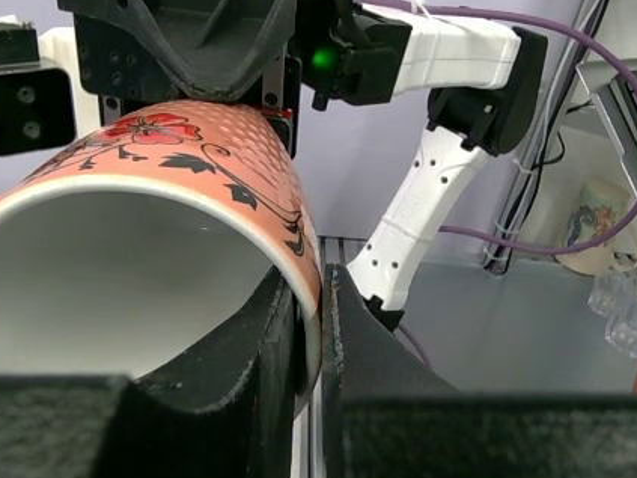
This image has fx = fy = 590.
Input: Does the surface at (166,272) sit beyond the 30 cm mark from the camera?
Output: No.
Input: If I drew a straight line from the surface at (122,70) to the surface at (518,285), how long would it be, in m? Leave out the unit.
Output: 0.806
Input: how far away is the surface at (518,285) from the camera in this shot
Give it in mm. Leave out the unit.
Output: 939
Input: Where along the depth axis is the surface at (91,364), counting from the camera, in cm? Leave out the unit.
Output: 16.6
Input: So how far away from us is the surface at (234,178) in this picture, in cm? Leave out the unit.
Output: 13.0
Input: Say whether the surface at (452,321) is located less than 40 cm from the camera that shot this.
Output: No.
